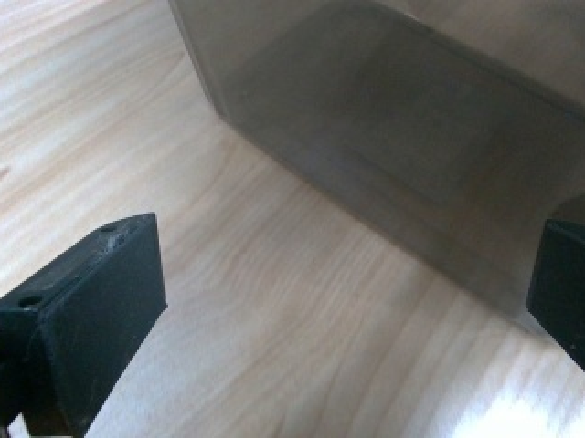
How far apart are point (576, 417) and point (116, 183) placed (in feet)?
0.627

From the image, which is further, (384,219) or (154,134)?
(154,134)

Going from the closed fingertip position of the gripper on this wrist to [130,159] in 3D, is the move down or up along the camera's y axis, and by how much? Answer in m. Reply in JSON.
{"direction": "up", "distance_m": 0.034}

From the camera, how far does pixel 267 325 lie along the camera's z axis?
5.53 inches

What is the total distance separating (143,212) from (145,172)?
20 mm

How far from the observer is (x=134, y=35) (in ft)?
0.708

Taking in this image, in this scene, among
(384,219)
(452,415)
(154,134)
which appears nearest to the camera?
(452,415)

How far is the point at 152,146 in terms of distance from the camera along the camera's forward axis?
0.589 feet

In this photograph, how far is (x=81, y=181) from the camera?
0.171m

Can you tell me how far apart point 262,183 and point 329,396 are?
88 mm

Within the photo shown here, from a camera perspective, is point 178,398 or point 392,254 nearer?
point 178,398

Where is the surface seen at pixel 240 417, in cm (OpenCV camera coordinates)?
(-1.7, 6.3, 12.7)

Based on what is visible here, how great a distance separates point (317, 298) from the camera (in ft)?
0.476

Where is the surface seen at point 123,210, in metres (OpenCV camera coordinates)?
(-0.069, -0.003, 0.164)

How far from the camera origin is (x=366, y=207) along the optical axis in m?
0.155

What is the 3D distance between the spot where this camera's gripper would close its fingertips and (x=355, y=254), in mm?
42

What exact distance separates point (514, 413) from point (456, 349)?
26 millimetres

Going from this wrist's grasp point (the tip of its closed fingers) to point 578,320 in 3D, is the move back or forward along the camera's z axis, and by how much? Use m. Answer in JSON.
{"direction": "back", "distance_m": 0.039}

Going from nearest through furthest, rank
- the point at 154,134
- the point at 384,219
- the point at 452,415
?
the point at 452,415, the point at 384,219, the point at 154,134

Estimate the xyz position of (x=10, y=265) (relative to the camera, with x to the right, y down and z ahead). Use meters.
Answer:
(-0.106, 0.018, 0.153)

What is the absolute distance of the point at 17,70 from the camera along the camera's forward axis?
20.3 cm

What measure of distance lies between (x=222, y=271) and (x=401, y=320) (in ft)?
0.224

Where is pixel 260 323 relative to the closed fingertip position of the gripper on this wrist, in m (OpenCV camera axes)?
(-0.026, 0.030, 0.028)

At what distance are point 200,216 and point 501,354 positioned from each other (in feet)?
0.405

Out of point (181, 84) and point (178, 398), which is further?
point (181, 84)

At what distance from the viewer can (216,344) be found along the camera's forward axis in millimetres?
138

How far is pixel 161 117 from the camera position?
188mm
